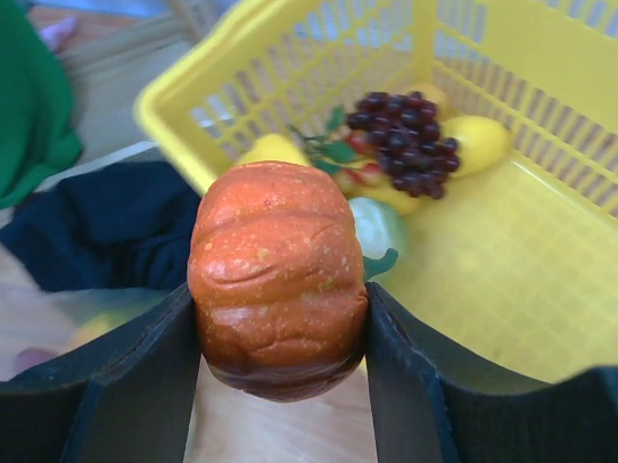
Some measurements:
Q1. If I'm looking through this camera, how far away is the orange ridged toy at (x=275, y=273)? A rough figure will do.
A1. Somewhere near 11 cm.

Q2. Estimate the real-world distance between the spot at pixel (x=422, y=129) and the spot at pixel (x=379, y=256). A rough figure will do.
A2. It's about 13 cm.

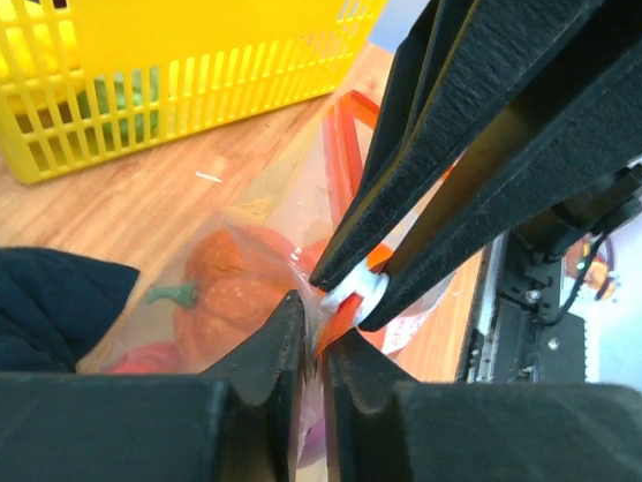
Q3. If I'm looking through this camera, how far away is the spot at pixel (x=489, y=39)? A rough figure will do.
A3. Somewhere near 7 cm.

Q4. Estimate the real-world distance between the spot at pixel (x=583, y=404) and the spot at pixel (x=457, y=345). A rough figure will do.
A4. It's about 41 cm.

